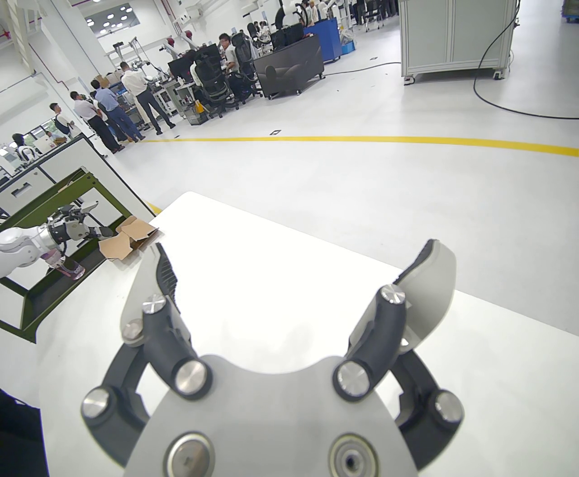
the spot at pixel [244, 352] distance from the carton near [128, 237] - 49.2 cm
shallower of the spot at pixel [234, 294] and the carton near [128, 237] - the spot at pixel [234, 294]
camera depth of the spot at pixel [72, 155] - 122.6 cm
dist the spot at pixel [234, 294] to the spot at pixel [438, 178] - 141.6 cm
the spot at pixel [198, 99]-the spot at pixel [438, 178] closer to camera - the spot at pixel [438, 178]
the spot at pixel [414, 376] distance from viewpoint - 6.8 cm
